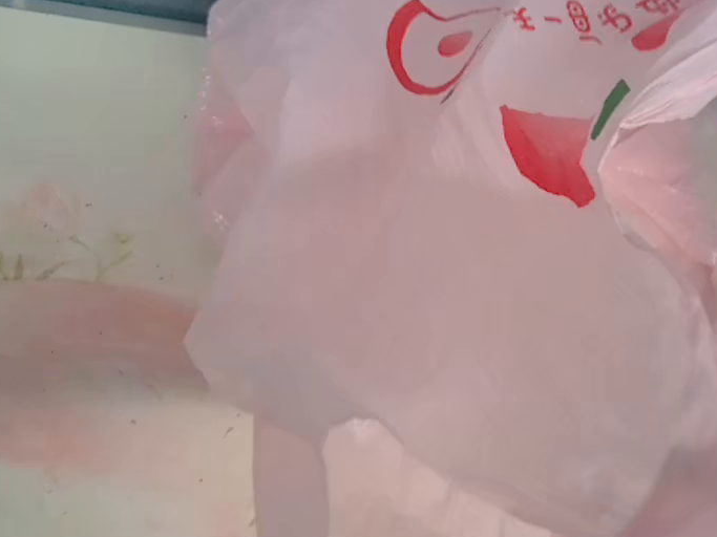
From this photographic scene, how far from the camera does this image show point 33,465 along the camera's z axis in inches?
11.37

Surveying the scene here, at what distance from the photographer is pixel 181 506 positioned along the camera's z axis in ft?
0.962

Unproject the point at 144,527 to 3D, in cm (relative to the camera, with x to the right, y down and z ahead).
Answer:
(-7.7, 8.8, 28.8)

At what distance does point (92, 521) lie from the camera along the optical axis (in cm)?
28.4

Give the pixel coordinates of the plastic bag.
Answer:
(473, 315)

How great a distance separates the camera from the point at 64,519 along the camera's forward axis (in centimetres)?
28.3

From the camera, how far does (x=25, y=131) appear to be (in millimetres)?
353

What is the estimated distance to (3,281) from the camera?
1.043ft

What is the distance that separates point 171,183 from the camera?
0.358 metres

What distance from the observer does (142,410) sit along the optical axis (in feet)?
1.006
